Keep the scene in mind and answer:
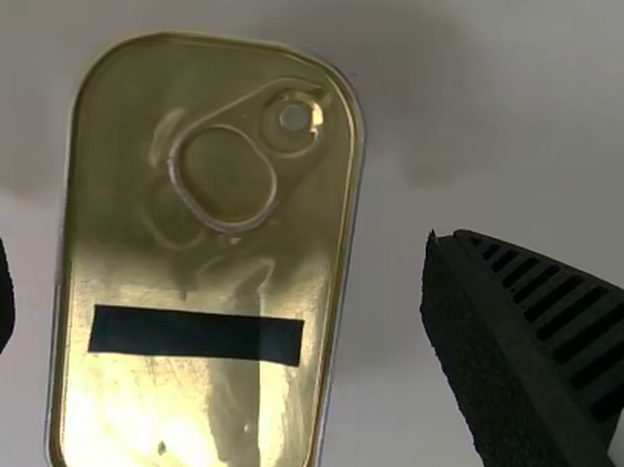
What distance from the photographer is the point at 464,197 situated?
174 millimetres

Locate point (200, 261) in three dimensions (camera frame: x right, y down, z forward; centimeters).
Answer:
(-2.2, 0.6, 11.9)

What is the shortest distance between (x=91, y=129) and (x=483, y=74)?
108 mm

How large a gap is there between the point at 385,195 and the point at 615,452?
11.0cm

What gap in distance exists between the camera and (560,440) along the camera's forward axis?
0.229ft

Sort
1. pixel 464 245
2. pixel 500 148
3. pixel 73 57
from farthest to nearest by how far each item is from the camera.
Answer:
pixel 500 148
pixel 73 57
pixel 464 245

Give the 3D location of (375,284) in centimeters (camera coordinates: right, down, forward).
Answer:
(1.8, 1.5, 17.5)

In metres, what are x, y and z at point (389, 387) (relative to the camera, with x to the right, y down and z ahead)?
(0.022, 0.045, 0.182)

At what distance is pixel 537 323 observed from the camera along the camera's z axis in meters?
0.089

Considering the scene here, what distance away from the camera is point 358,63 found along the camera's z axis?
16.2 cm

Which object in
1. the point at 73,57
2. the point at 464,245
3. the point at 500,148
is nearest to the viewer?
the point at 464,245

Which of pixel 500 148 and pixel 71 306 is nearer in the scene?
pixel 71 306

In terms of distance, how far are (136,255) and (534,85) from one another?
11.9 centimetres

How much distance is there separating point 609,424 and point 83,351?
92 mm

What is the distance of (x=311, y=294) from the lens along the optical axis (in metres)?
0.124

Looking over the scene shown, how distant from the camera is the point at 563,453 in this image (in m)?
0.068

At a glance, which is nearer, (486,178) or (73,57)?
(73,57)

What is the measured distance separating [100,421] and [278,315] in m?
0.042

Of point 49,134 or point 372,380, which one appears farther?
point 372,380

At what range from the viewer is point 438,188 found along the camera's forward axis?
6.79 inches

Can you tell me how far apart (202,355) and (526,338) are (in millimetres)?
64

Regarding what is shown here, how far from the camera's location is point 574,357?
0.082 m

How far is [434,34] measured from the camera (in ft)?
0.537
